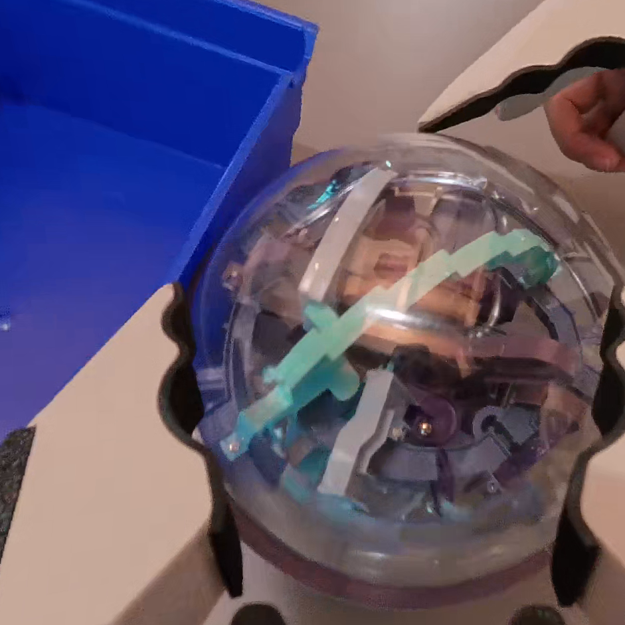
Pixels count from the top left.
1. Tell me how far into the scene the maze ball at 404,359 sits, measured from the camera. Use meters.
0.134 meters
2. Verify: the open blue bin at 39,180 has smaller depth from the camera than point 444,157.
nope
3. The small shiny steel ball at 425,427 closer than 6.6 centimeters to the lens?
nope
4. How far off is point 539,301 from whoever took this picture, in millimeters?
140 millimeters
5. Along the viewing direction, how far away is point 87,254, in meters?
0.308 meters
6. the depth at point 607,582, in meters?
0.060 meters
